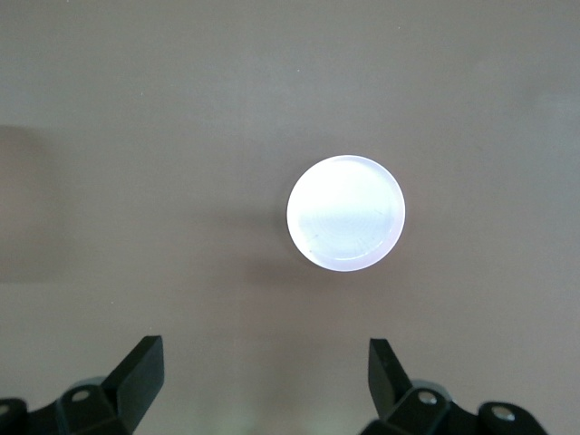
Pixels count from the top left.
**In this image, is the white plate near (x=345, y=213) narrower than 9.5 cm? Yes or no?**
No

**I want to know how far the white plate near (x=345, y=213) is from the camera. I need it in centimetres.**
56.3 cm

